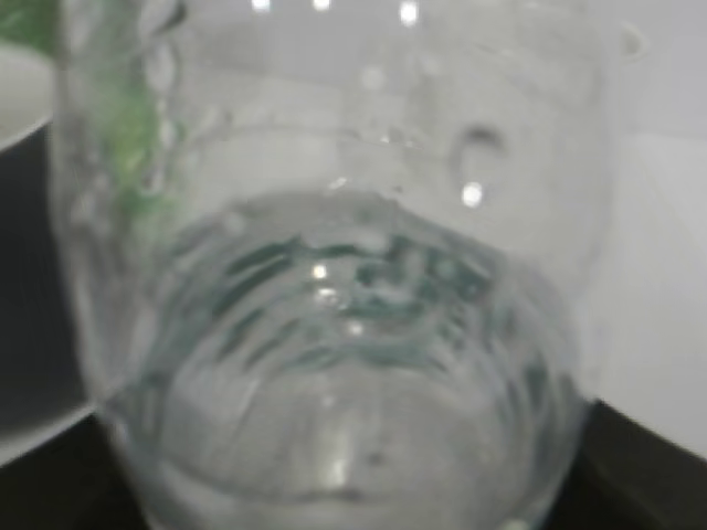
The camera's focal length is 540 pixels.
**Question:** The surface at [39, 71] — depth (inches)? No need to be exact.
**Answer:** 5 in.

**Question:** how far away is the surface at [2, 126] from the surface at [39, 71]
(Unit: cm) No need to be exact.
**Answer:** 2 cm.

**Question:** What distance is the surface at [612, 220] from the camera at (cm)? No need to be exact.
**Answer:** 24 cm.

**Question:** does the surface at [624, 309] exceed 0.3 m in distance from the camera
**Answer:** No.

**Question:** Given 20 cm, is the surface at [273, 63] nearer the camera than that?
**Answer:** No.

